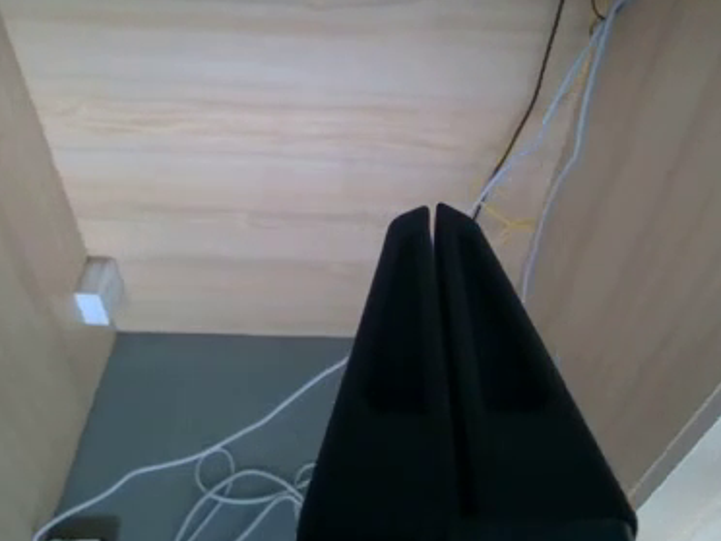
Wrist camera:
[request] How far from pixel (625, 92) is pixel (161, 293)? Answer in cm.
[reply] About 80.5 centimeters apart.
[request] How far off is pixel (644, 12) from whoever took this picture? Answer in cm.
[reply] The depth is 67.0 centimeters.
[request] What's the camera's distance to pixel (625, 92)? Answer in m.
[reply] 0.708 meters, roughly.
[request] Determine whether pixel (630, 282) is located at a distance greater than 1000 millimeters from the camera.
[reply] no
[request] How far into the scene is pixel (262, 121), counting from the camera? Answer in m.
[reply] That's 0.873 meters.
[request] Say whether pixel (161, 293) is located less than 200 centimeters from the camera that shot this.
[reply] yes
